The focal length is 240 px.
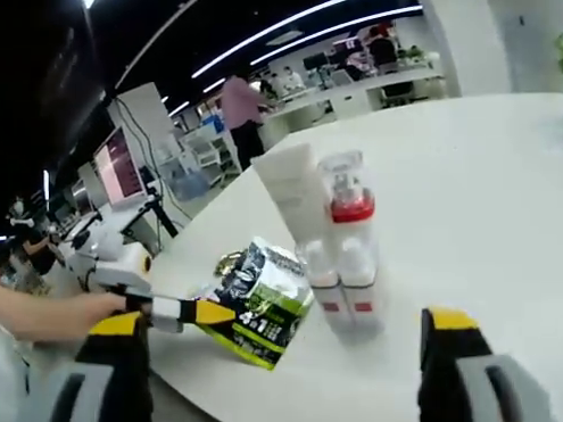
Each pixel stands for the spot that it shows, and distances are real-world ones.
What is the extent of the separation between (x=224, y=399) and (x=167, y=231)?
0.76m

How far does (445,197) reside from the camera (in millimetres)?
325

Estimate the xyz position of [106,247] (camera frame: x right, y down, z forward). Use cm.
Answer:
(-21.8, 4.6, 23.6)

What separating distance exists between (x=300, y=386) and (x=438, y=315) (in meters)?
0.18

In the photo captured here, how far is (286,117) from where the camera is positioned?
9.803 feet

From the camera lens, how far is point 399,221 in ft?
1.10

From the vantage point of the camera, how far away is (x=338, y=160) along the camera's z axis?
7.60 inches

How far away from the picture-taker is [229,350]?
258 mm

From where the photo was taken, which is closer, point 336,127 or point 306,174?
point 306,174

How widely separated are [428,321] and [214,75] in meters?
5.80

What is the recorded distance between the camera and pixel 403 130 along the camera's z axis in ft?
2.15

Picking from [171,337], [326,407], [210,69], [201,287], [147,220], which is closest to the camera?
[326,407]

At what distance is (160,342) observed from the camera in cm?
30.6

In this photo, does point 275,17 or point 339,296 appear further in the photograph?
point 275,17

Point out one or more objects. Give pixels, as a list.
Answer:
- large white tabletop (514, 198)

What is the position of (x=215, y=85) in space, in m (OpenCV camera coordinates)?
(-1.534, -2.893, 4.835)

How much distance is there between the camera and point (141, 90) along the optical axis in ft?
12.35

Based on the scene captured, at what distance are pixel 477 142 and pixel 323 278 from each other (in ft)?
1.74
